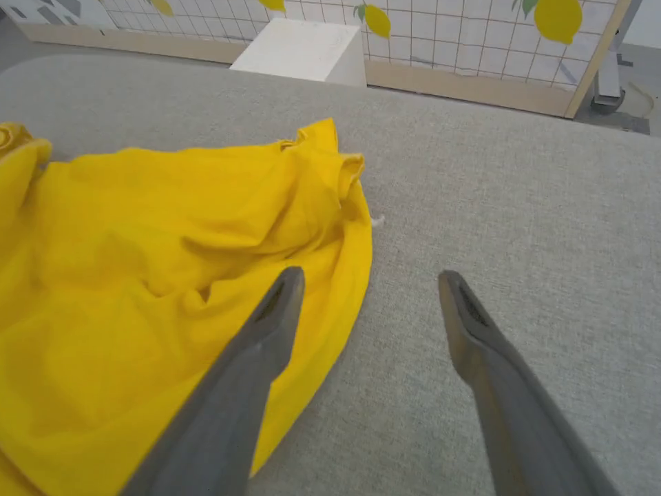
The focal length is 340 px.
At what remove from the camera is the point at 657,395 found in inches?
5.09

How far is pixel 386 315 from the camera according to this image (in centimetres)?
16.9

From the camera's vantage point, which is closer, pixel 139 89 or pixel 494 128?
pixel 494 128

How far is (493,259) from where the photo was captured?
175mm

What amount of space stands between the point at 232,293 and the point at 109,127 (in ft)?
0.705

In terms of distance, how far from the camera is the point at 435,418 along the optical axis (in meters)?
0.143

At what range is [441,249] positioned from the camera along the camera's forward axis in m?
0.183

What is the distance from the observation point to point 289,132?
25.7cm

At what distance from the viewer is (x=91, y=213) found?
8.79 inches

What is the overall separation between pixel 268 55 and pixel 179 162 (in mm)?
577

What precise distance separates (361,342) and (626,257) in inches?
5.70

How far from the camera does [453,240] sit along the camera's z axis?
0.185 metres

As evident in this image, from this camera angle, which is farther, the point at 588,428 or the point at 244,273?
the point at 244,273

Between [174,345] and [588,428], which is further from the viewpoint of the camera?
[174,345]

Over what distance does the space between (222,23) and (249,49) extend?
197mm

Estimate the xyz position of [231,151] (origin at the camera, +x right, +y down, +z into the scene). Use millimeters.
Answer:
(-67, -65, 238)

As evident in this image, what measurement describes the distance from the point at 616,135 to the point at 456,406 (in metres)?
0.215

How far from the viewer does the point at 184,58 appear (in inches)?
39.57

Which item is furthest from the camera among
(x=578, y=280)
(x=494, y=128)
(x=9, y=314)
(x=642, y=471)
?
(x=494, y=128)

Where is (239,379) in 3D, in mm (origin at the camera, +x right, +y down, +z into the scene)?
(-18, 27, 71)

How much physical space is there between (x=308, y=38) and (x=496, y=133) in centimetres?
61.8

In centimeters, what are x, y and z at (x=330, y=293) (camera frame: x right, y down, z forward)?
(0.1, 2.3, 17.2)

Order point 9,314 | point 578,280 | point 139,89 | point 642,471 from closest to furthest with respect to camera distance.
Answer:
point 642,471, point 578,280, point 9,314, point 139,89
